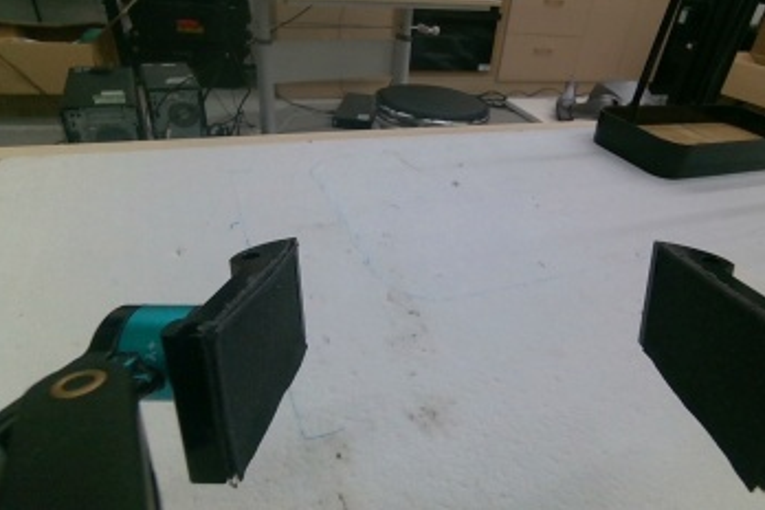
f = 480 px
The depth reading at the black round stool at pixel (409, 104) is 122.6cm.
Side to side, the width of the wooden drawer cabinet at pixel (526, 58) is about 22.0cm.
